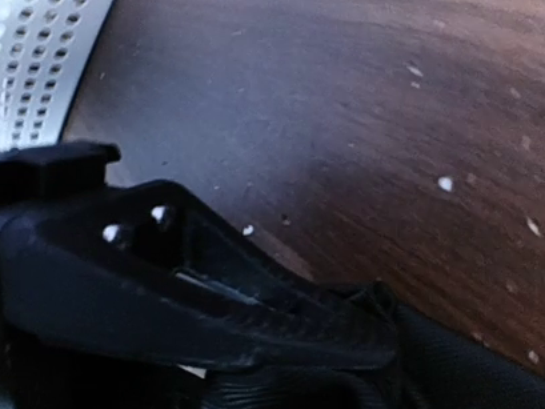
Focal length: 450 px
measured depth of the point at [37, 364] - 8.7 cm
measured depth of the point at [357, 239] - 11.3 cm
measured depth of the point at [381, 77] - 10.6 cm
